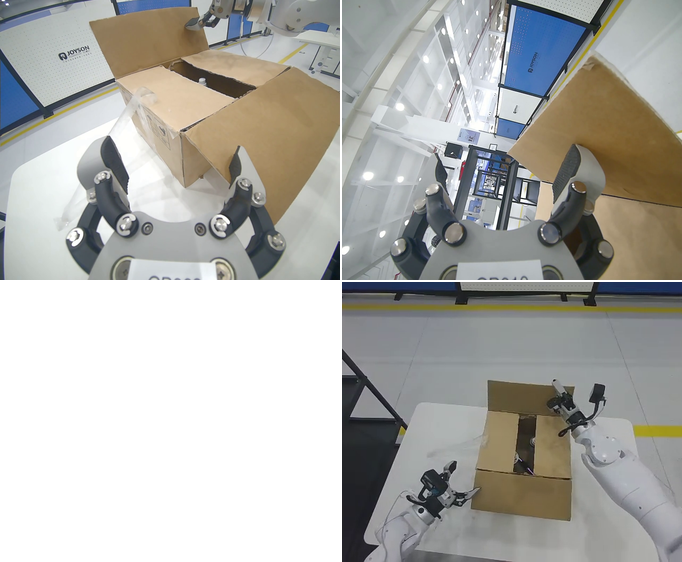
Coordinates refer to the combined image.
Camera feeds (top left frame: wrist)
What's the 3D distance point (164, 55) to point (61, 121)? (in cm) Roughly 187 centimetres
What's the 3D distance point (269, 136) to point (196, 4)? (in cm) Roughly 339 centimetres
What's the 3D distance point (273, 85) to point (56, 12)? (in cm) Roughly 231 centimetres
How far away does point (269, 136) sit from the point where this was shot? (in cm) Roughly 15 centimetres
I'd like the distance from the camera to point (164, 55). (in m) Roughly 0.33 metres
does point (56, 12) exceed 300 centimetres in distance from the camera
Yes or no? No
